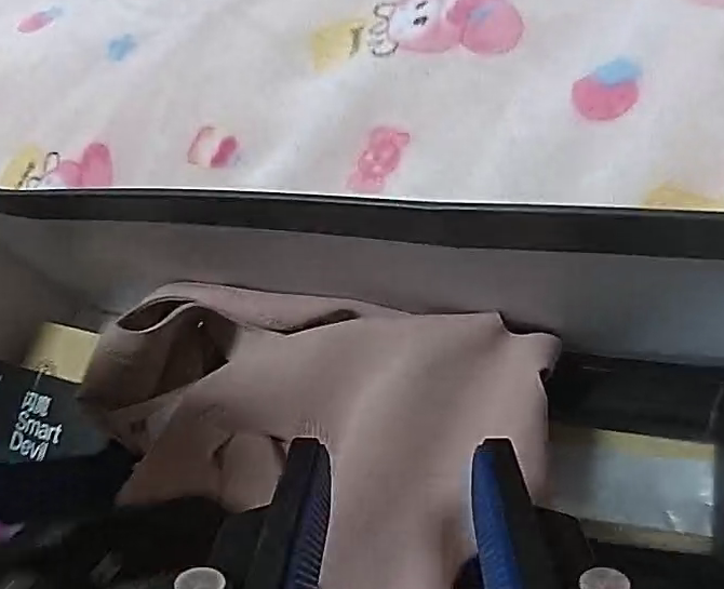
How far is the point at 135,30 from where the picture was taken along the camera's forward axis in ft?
1.118

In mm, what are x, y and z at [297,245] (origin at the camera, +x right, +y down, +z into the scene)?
(-16, -12, 164)

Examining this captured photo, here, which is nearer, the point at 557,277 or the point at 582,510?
the point at 557,277

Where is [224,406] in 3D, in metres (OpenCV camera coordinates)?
(-0.037, 0.030, 0.177)

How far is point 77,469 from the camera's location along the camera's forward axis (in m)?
0.179

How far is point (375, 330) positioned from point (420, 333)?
0.042 feet

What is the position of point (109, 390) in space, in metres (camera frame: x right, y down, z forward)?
(-0.079, 0.030, 0.198)

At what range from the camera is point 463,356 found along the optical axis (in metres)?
0.166

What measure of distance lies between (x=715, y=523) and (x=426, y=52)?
8.70 inches

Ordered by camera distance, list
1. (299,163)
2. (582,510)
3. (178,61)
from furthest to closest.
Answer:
(178,61) → (299,163) → (582,510)

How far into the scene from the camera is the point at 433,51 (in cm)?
27.8

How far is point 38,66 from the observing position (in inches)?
14.24

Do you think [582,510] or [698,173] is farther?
[698,173]

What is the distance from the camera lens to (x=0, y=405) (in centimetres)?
23.3

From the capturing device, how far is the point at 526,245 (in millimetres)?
135

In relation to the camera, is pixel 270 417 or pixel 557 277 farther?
pixel 270 417

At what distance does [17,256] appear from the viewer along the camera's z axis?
0.244m

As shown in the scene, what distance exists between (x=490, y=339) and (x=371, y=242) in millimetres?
41

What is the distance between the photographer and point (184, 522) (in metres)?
0.148

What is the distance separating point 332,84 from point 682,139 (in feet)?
0.498

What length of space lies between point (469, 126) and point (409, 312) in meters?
0.109

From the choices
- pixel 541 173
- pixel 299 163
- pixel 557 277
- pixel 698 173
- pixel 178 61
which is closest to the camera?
pixel 557 277

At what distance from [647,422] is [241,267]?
12.2 centimetres
